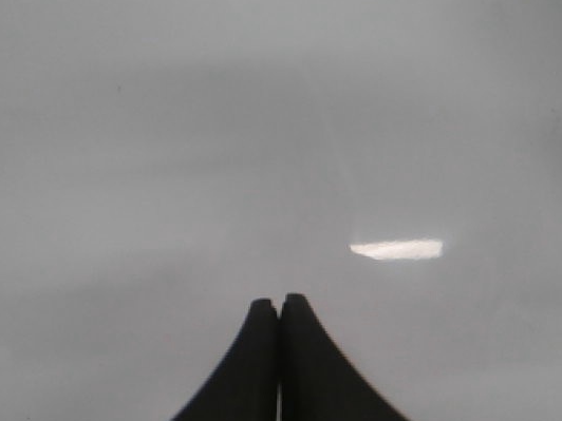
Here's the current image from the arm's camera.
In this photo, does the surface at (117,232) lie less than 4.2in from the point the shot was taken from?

No.

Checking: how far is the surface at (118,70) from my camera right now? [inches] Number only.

7.7

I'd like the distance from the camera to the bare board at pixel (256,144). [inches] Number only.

7.7

